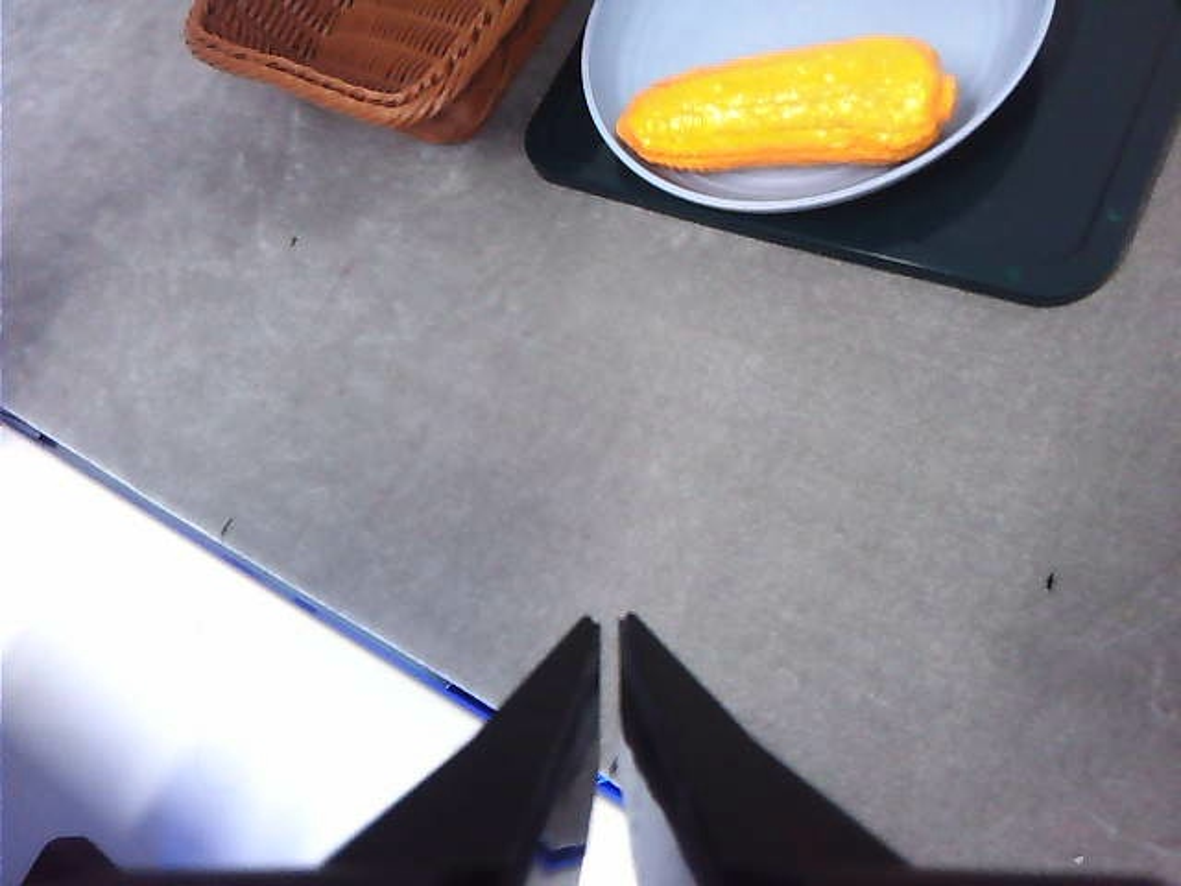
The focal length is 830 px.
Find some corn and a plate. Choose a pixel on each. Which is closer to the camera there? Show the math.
Corn: pixel (868, 100), depth: about 31.4 cm
Plate: pixel (641, 41), depth: about 39.8 cm
Compare the depths: 31.4 < 39.8
Closer: corn
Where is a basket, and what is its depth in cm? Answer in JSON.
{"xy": [375, 69], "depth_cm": 45.3}
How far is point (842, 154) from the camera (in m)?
0.33
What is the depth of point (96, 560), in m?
0.41
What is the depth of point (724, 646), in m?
0.30
